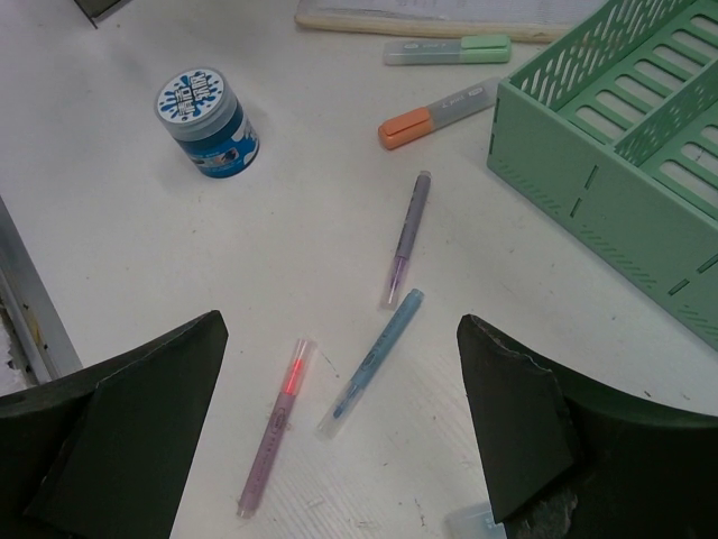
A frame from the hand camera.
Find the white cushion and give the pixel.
No white cushion in view, so I can't say.
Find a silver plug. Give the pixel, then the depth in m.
I can't spot any silver plug.
is there a blue pen here
(Y/N)
Y
